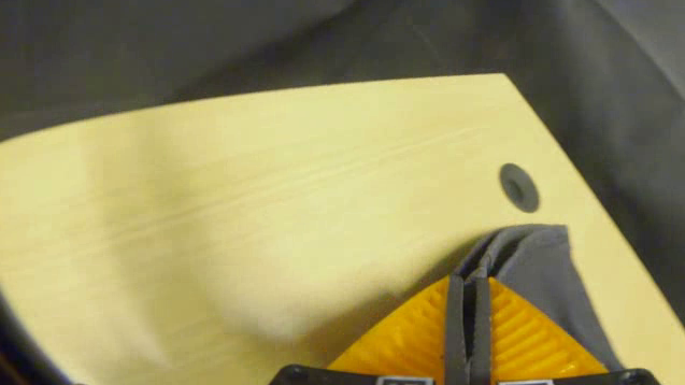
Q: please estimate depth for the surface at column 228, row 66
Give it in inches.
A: 30.0 inches
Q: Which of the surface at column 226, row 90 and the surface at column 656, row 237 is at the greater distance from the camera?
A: the surface at column 226, row 90
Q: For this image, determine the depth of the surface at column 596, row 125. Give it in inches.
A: 19.8 inches
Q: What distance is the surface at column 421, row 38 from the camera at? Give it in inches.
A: 32.6 inches
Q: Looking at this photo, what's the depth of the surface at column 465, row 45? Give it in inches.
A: 28.4 inches
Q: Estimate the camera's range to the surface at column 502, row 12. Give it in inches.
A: 24.3 inches
